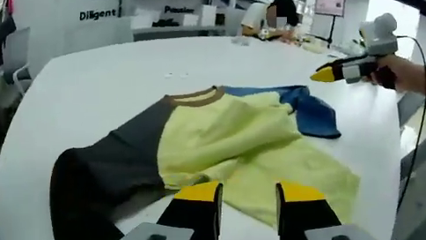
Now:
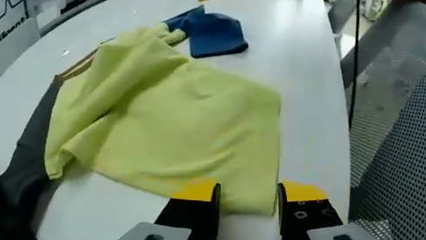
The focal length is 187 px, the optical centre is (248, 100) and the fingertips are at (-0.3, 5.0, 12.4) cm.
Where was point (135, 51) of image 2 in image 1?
[264, 117]
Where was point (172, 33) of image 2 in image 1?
[283, 105]
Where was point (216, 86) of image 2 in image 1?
[319, 164]
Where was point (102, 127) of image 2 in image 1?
[232, 167]
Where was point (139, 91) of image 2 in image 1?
[264, 150]
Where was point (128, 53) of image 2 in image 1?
[258, 116]
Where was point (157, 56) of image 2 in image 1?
[284, 128]
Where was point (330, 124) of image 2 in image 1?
[385, 205]
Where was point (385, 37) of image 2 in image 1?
out of view
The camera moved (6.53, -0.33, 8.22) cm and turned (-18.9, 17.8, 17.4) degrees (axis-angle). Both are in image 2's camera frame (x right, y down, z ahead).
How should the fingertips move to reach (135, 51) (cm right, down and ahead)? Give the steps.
Match in image 1: (264, 117)
Lens distortion: too large to triangulate
Estimated depth ≈ 18.3 cm
Right of the camera ≈ -13.2 cm
Down from the camera ≈ -5.7 cm
Offset = (right, down, depth) - fingertips = (-13.2, -5.7, 18.3) - (-0.3, 5.0, 12.4) = (-12.9, -10.7, 5.9) cm
Between the fingers? no
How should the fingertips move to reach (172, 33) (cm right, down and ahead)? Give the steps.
Match in image 1: (283, 105)
Lens distortion: too large to triangulate
Estimated depth ≈ 28.7 cm
Right of the camera ≈ -13.2 cm
Down from the camera ≈ -11.6 cm
Offset = (right, down, depth) - fingertips = (-13.2, -11.6, 28.7) - (-0.3, 5.0, 12.4) = (-12.9, -16.6, 16.3) cm
Between the fingers? no
